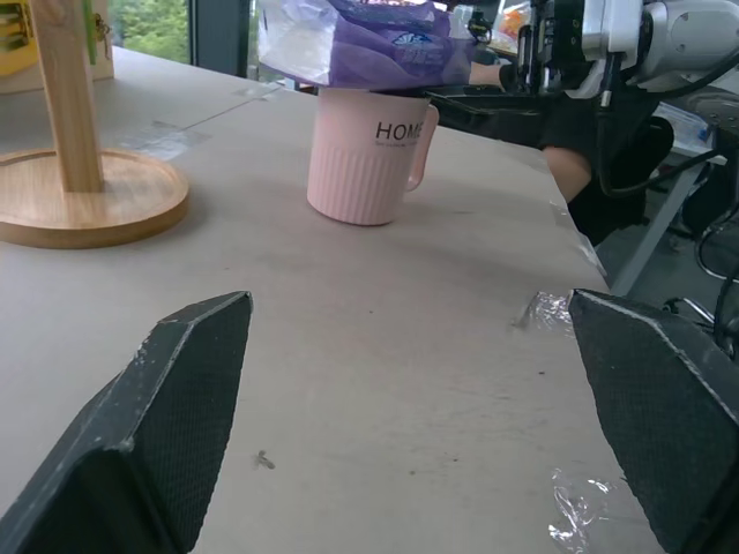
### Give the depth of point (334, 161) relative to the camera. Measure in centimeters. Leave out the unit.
32.6

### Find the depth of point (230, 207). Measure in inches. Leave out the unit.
13.6

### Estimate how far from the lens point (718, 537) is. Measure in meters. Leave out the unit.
0.070

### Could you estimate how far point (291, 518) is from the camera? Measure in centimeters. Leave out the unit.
15.7

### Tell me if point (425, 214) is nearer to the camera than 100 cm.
yes

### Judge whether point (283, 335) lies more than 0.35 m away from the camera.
no

